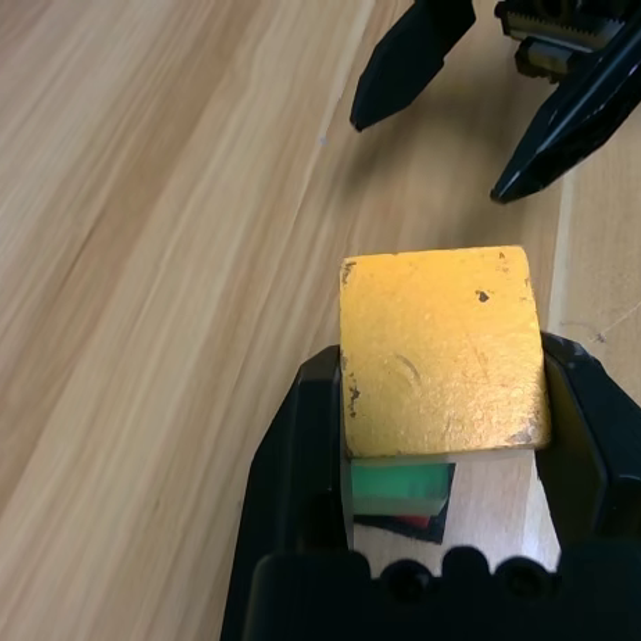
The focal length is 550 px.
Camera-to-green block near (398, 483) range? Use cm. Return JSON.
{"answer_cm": 15.5}
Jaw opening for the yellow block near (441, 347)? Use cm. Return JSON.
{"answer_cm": 4.1}
